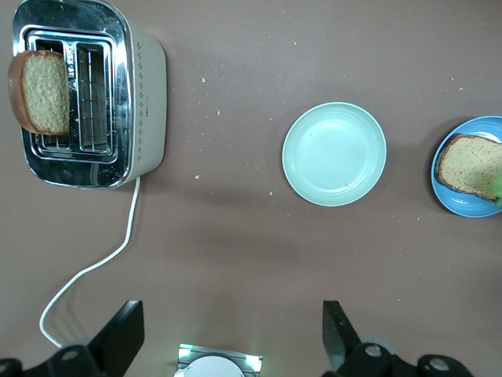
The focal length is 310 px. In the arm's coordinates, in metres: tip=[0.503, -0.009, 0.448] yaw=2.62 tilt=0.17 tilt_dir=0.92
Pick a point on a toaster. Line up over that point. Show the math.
Toaster: at (114, 143)
Where the gripper would land: (253, 165)
Gap right in the image ~ -0.186 m
Gap up in the image ~ 0.065 m
Image right, in the arm's axes = (cos(yaw), sin(yaw)) = (cos(2.62), sin(2.62)) = (-0.867, 0.498)
Image up, in the arm's axes = (-sin(yaw), cos(yaw)) = (-0.498, -0.867)
Move = gap right * image right + gap up * image up = -0.186 * (-0.867, 0.498) + 0.065 * (-0.498, -0.867) = (0.129, -0.149) m
Target = tip + move = (0.503, -0.009) + (0.129, -0.149) = (0.632, -0.158) m
Distance to move = sqrt(0.129**2 + (-0.149)**2) = 0.197 m
Already lined up (within 0.02 m)? 0.197 >= 0.02, so no
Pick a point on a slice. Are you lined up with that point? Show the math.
Slice: at (39, 96)
Where the gripper would land: (253, 165)
Gap right in the image ~ -0.261 m
Gap up in the image ~ 0.128 m
Image right, in the arm's axes = (cos(yaw), sin(yaw)) = (cos(2.62), sin(2.62)) = (-0.867, 0.498)
Image up, in the arm's axes = (-sin(yaw), cos(yaw)) = (-0.498, -0.867)
Move = gap right * image right + gap up * image up = -0.261 * (-0.867, 0.498) + 0.128 * (-0.498, -0.867) = (0.163, -0.241) m
Target = tip + move = (0.503, -0.009) + (0.163, -0.241) = (0.666, -0.250) m
Distance to move = sqrt(0.163**2 + (-0.241)**2) = 0.291 m
Lined up (within 0.02 m)? 0.291 >= 0.02, so no
